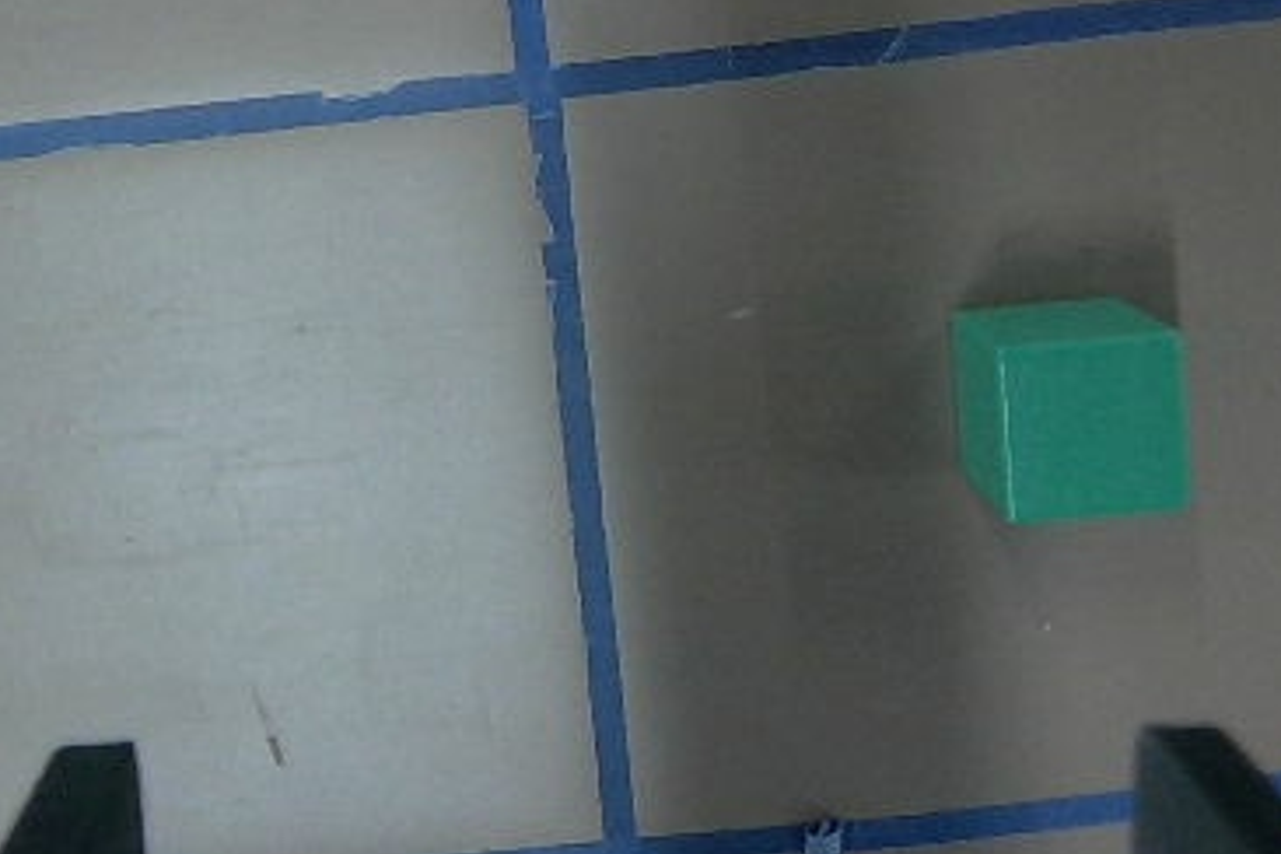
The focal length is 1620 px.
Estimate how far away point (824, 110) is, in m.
0.467
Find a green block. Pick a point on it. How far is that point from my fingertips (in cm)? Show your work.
Where the fingertips would meet: pixel (625, 770), depth ≈ 16.0 cm
Green block: pixel (1069, 390), depth ≈ 42.3 cm
Forward = object depth - fingertip depth = 42.3 - 16.0 = 26.3 cm
Right of the fingertips ≈ 13.6 cm
Down from the fingertips ≈ -0.5 cm
Straight-line distance = √(forward² + right² + down²) = √(26.3² + 13.6² + (-0.5)²) = 29.6 cm
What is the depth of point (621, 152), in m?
0.469
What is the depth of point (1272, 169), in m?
0.467
